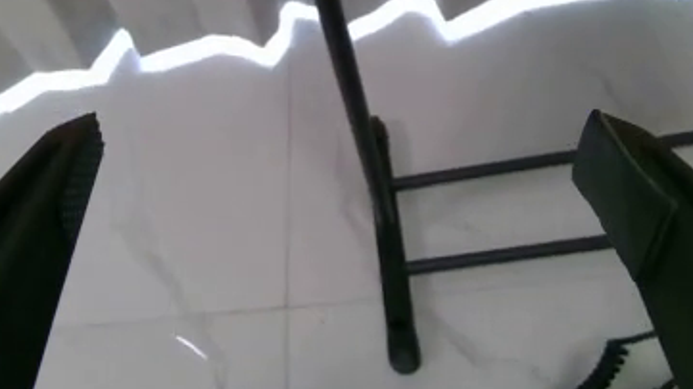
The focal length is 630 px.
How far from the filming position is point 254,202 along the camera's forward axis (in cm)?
93.8

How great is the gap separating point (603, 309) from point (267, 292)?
42.5 centimetres

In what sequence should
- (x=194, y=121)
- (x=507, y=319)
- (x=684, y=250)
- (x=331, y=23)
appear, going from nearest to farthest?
1. (x=684, y=250)
2. (x=331, y=23)
3. (x=507, y=319)
4. (x=194, y=121)

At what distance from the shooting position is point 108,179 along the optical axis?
98.3 centimetres

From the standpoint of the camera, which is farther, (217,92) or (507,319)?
(217,92)

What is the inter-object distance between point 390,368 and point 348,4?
1.946ft

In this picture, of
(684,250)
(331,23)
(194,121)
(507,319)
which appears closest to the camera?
(684,250)

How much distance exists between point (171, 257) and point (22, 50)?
486 mm

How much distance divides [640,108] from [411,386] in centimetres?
52.6

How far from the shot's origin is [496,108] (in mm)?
969

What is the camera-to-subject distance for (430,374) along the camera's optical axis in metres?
0.777

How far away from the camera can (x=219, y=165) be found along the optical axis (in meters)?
0.980

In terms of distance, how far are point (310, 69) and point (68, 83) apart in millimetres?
459

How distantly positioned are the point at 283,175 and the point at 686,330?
0.811 metres

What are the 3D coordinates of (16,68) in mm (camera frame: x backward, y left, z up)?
(-1069, 606, 231)

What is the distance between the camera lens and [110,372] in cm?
82.5

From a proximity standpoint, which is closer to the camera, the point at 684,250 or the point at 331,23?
the point at 684,250

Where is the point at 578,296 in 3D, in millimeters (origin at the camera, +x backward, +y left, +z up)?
(-803, -284, -125)

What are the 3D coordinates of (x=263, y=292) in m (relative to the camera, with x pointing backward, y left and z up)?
(-0.861, 0.116, -0.135)

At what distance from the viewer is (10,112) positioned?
3.617ft

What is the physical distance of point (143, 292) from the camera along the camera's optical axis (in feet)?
2.897

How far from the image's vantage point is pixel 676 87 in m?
0.942

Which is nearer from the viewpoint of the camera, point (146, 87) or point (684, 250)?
point (684, 250)
